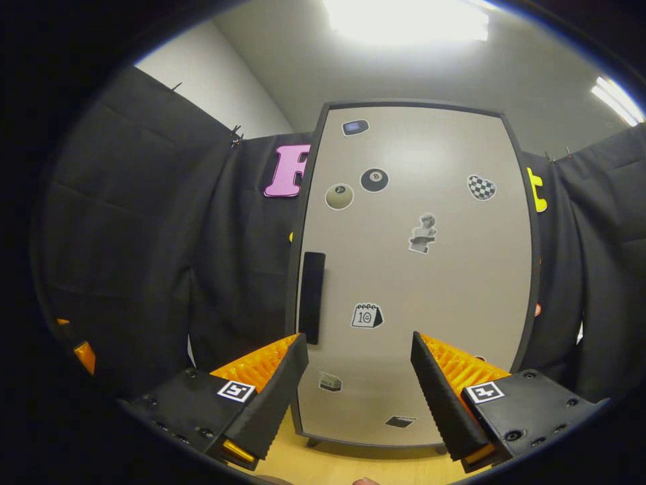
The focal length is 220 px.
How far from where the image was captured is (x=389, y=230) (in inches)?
11.43

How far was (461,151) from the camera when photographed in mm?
268

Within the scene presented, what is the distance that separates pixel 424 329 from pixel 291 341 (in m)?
0.209

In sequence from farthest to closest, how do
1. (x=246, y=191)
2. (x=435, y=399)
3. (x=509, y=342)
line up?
(x=246, y=191), (x=509, y=342), (x=435, y=399)

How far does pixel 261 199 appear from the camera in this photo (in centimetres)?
92.4

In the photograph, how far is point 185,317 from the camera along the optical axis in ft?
3.153

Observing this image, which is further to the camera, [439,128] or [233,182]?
[233,182]

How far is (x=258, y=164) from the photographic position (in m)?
0.992

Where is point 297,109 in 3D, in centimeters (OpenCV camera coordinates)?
(-41.0, -190.7, 225.4)

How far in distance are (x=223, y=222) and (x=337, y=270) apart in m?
0.853

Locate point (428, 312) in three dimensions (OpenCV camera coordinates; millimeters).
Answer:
(140, 109, 253)

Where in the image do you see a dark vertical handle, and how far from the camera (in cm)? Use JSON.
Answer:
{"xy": [312, 296], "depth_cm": 28.3}

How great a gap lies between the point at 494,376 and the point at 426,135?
0.380m

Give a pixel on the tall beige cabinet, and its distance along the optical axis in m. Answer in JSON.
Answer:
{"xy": [414, 269], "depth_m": 0.270}

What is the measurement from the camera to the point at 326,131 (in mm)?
361

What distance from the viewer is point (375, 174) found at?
313mm

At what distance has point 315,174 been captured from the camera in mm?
347

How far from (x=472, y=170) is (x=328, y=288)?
305mm

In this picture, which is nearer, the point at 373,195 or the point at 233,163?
the point at 373,195
